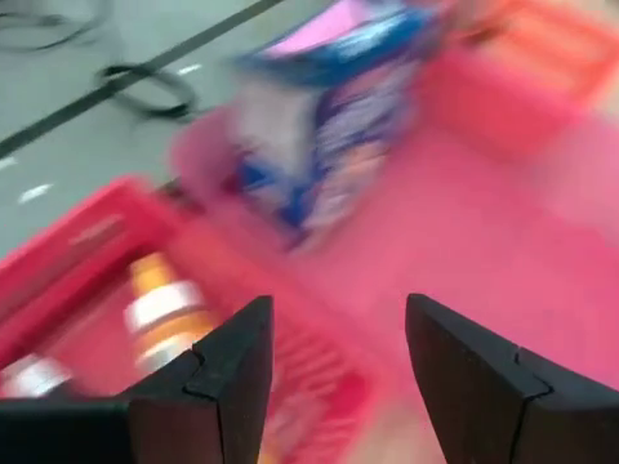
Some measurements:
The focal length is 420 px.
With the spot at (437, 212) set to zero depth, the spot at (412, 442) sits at -7 cm.
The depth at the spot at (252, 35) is 171 cm.
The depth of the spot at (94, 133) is 136 cm.
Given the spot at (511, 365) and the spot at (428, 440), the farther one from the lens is the spot at (428, 440).
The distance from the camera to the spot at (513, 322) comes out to 23 cm.
